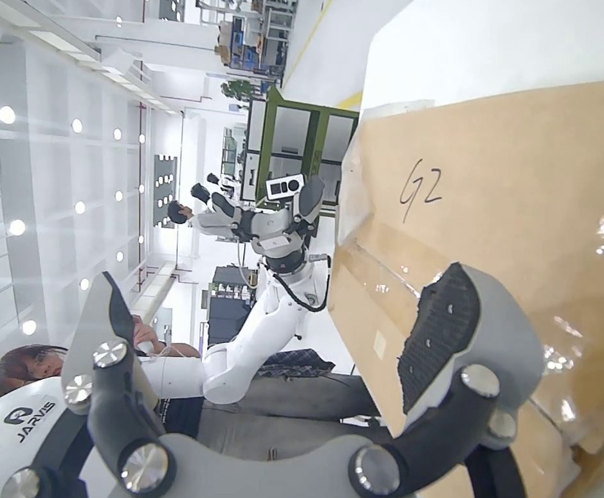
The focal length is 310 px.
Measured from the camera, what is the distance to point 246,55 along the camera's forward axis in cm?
548.3

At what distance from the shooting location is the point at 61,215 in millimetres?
4805

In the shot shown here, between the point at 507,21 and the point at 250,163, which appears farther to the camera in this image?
the point at 250,163

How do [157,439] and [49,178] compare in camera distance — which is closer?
[157,439]

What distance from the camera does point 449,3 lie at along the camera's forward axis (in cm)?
45.4

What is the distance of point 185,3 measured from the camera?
5927 mm

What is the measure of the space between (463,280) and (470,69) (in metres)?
0.440

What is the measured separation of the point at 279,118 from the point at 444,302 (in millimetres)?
2034

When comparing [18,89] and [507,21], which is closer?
[507,21]

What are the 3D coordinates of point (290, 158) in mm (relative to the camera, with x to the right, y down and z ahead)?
(-95, -608, 2097)

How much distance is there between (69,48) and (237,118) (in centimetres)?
319.2

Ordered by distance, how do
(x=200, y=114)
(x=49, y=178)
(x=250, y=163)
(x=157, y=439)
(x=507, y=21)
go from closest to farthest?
(x=157, y=439) < (x=507, y=21) < (x=250, y=163) < (x=49, y=178) < (x=200, y=114)

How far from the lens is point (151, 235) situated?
6878 millimetres

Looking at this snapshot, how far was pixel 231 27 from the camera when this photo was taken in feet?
17.241

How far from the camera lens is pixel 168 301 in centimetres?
651.9

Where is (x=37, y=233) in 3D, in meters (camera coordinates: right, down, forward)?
(-4.121, -0.239, 4.351)

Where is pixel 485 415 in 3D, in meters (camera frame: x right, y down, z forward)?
(0.038, 0.035, 0.064)

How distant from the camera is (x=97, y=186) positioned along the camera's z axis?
5640 millimetres

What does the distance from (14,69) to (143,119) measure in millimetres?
3062

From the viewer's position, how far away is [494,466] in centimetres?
6.7

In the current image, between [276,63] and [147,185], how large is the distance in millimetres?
3932

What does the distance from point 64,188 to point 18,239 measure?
112.8cm

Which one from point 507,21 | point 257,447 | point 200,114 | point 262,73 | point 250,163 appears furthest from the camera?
point 200,114
